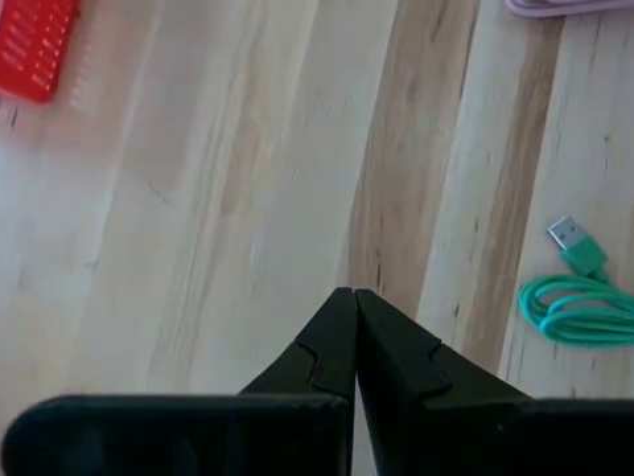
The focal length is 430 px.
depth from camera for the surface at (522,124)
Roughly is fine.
about 22 centimeters
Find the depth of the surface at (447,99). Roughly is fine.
about 23 centimeters
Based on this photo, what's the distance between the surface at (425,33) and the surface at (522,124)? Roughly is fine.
about 7 centimeters
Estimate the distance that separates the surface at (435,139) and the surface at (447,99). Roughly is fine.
about 2 centimeters
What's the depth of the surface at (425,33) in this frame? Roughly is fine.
about 23 centimeters
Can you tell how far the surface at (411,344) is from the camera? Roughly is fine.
about 7 centimeters
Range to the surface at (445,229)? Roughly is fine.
about 22 centimeters
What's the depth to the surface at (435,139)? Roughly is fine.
about 23 centimeters
